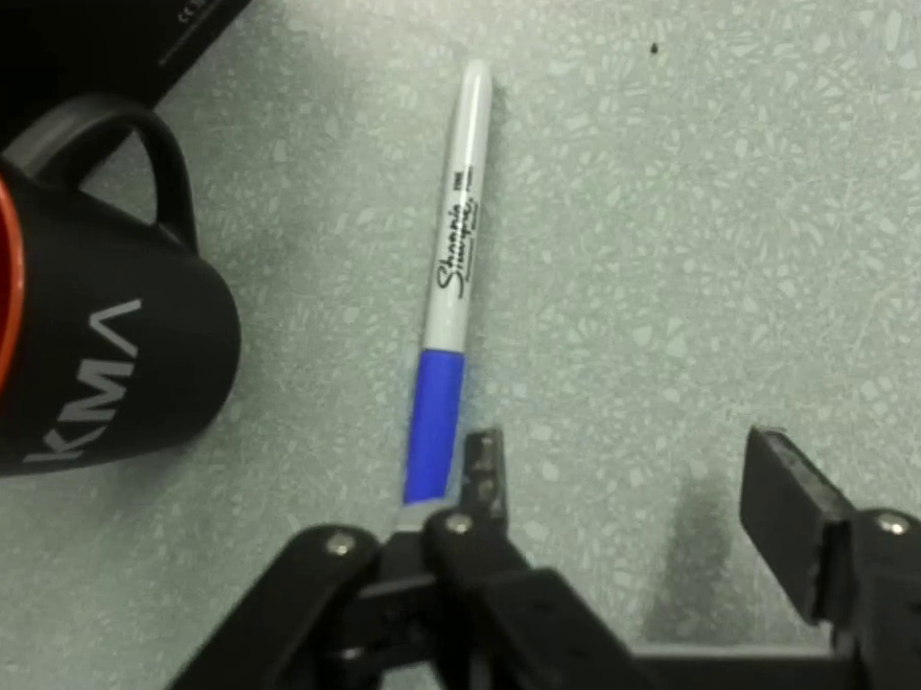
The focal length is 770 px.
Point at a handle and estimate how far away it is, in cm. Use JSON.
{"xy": [104, 115], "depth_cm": 20.2}
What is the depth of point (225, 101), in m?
0.272
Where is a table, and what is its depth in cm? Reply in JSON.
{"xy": [853, 260], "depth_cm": 18.3}
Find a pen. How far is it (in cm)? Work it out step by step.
Location: (452, 282)
Opposite edges: (424, 504), (478, 61)
Apparent size = √((478 − 424)² + (504 − 61)²) = 446 px
Physical size ≈ 13.0 cm
Depth = focal length × physical size / apparent size = 770 × 13.0 / 446 = 22.4 cm
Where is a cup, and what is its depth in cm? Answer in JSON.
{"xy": [67, 313], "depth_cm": 18.6}
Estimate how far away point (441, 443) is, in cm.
21.3
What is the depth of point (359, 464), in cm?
23.5
